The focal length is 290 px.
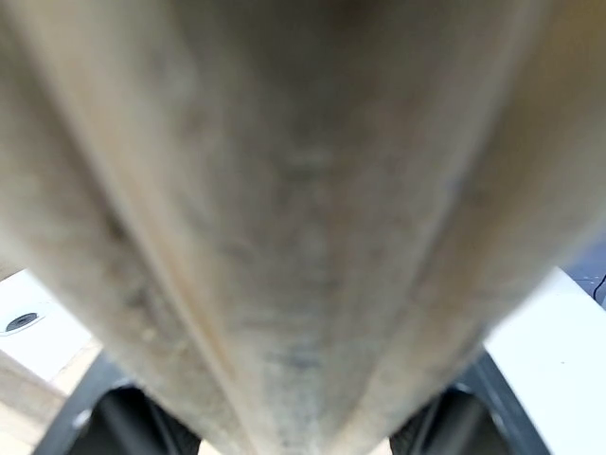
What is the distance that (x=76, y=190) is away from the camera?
40 millimetres

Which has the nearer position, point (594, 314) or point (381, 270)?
point (381, 270)

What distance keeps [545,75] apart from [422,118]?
1.5cm

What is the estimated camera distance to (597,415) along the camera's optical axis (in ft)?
0.528

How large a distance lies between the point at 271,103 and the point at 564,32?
0.035 metres

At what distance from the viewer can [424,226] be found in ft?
0.135

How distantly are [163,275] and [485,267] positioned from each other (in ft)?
0.164

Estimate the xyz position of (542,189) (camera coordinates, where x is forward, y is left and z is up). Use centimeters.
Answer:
(4.0, -3.3, 0.7)

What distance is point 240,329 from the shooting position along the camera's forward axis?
4.8cm

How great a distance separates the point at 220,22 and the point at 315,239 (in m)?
0.029

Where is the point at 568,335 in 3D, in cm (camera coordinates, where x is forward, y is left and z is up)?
(21.3, -19.9, -6.9)

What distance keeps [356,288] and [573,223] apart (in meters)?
0.033

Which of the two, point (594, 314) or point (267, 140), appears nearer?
point (267, 140)

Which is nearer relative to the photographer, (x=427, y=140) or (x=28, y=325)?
(x=427, y=140)

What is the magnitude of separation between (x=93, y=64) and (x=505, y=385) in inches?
3.11

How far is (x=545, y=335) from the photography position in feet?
0.712

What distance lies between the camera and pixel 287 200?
1.56 inches

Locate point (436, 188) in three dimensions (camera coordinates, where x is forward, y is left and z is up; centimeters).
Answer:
(3.9, -1.8, 0.7)

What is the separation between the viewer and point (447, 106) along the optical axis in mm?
36

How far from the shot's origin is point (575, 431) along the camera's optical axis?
0.156 metres

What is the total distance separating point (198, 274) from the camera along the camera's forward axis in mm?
44
